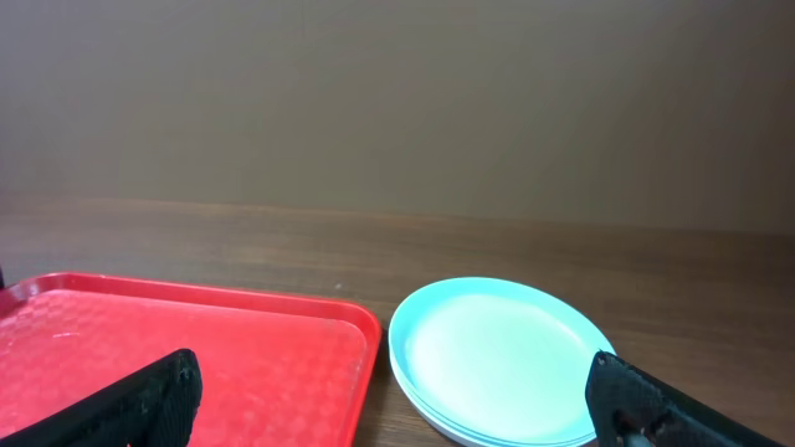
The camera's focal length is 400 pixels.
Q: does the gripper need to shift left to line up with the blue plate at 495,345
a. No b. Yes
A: a.
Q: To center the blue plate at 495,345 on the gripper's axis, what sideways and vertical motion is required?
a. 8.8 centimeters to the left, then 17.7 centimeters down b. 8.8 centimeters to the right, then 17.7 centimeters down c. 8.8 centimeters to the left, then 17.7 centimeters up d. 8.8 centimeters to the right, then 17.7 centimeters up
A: b.
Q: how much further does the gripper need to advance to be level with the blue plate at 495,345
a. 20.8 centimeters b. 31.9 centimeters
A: a.
